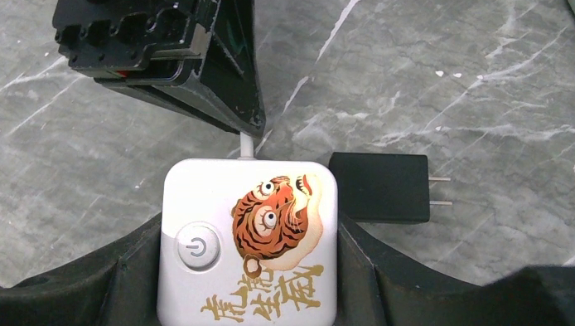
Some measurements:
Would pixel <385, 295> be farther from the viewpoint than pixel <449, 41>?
no

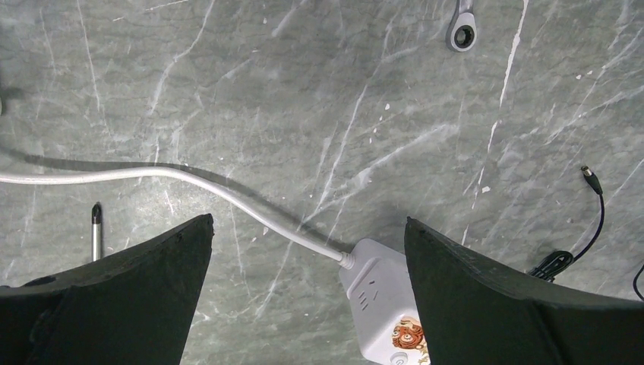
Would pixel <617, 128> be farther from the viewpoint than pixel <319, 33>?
yes

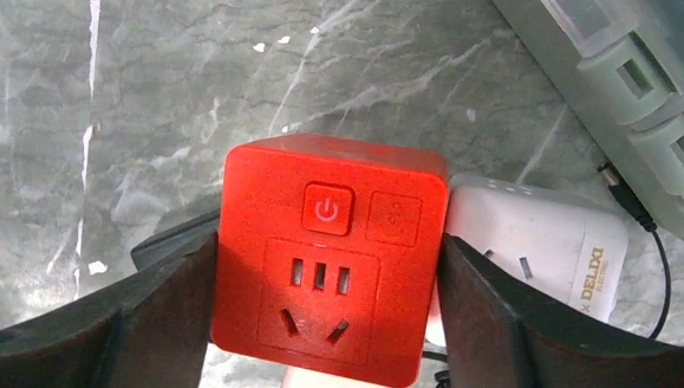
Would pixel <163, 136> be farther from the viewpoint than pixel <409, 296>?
yes

